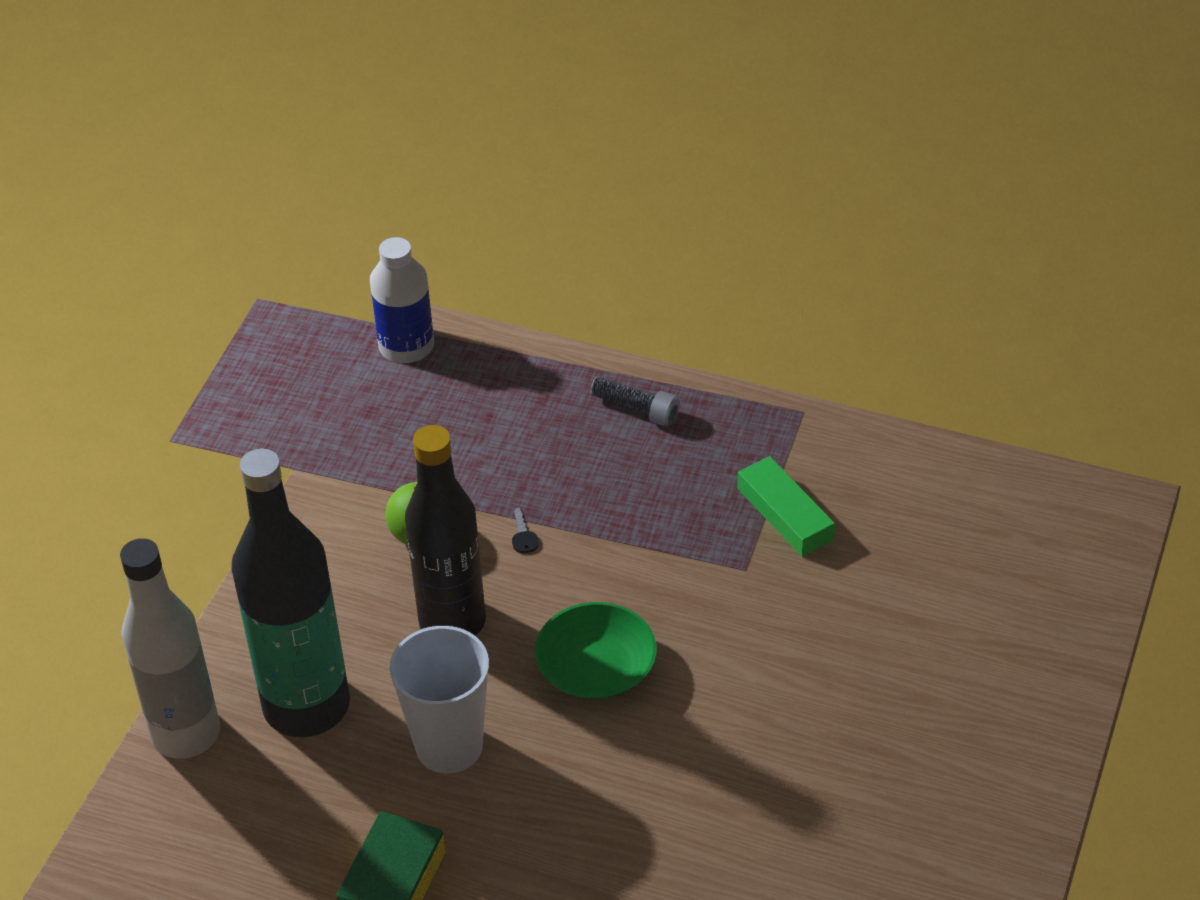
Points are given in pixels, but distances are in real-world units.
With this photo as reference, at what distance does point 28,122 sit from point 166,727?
238.1 cm

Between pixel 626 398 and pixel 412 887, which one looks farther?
pixel 626 398

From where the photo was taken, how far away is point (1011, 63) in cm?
413.6

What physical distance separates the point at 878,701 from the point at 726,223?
6.401 ft

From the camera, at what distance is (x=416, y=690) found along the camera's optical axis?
6.420 ft

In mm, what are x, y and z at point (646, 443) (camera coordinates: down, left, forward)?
(-6, -44, 2218)

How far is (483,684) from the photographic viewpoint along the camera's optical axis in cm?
189.5

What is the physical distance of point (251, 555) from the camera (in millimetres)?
1849

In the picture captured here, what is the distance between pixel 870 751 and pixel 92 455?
1874mm

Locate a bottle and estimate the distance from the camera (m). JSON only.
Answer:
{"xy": [401, 304], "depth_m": 2.246}

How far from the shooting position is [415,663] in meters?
1.94

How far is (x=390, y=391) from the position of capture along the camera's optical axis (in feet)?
7.47

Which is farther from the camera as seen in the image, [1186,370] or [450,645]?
[1186,370]

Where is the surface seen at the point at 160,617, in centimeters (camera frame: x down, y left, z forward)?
(13.4, 35.0, 186.7)

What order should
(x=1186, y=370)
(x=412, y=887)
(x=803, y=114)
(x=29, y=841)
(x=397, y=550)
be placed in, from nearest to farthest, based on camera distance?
(x=412, y=887) < (x=397, y=550) < (x=29, y=841) < (x=1186, y=370) < (x=803, y=114)

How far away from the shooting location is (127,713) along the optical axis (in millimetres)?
3198

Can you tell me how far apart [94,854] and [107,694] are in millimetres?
1331

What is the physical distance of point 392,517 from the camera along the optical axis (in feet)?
6.92

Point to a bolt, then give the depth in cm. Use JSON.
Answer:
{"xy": [638, 400], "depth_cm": 222.8}
